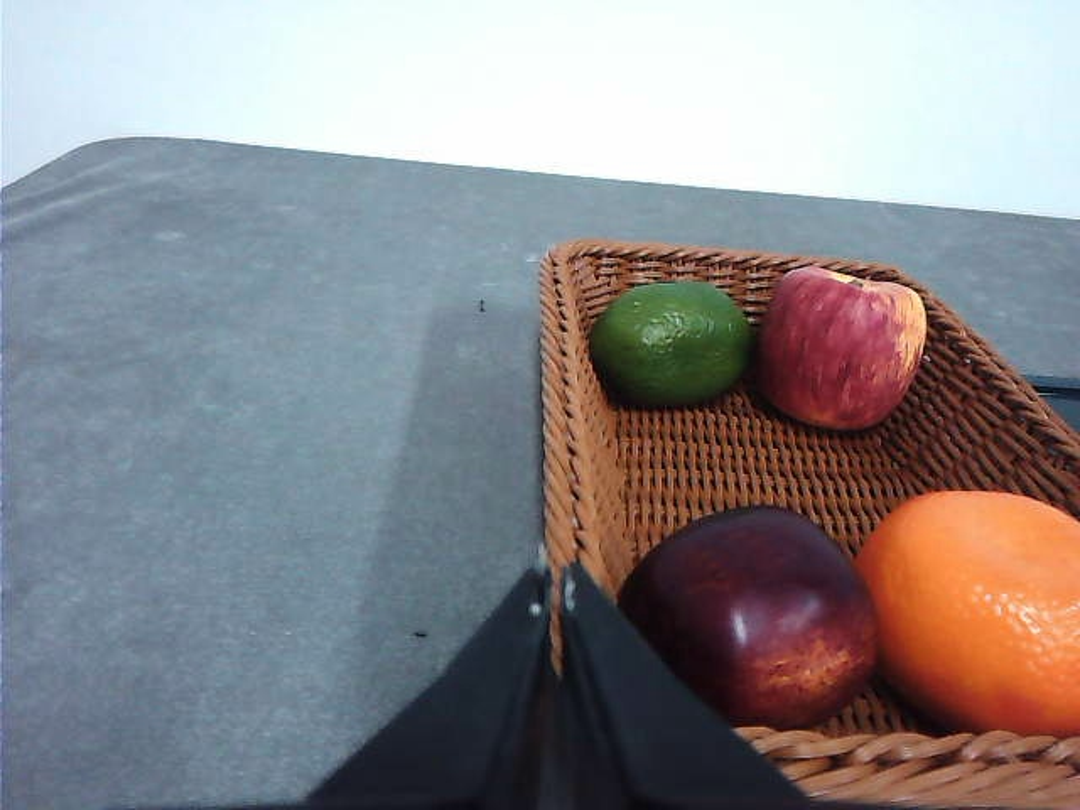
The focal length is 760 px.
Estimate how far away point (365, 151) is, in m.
0.690
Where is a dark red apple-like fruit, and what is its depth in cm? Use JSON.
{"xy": [748, 599], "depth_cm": 19.4}
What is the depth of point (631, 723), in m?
0.080
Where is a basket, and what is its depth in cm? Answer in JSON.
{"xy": [631, 473], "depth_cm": 32.5}
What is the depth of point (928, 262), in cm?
60.8
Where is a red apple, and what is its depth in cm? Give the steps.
Location: (841, 338)
Edges: (823, 425), (854, 278)
Size in pixels = √((854 - 823)² + (425 - 278)²) = 150 px
Real size ≈ 6.6 cm
Distance from the camera = focal length × real size / size in pixels = 760 × 6.6 / 150 = 33.4 cm
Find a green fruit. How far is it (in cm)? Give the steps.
Location: (669, 345)
Edges: (669, 282), (669, 405)
Size in pixels = 405 - 282 = 123 px
Real size ≈ 5.7 cm
Distance from the camera = focal length × real size / size in pixels = 760 × 5.7 / 123 = 35.2 cm
